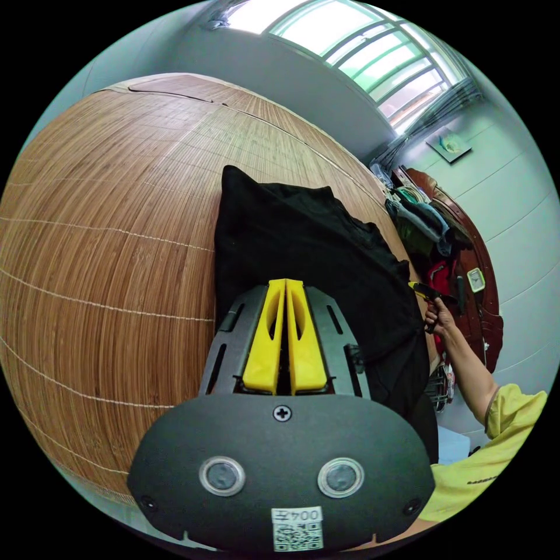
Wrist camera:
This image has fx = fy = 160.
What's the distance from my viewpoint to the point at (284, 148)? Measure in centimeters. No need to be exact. approx. 49 centimeters
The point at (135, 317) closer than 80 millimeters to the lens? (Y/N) N
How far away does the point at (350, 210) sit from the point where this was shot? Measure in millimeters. approx. 577 millimeters
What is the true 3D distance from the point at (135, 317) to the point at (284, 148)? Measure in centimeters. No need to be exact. approx. 67 centimeters
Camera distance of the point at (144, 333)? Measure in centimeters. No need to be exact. approx. 13 centimeters
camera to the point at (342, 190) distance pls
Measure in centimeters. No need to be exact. approx. 63 centimeters
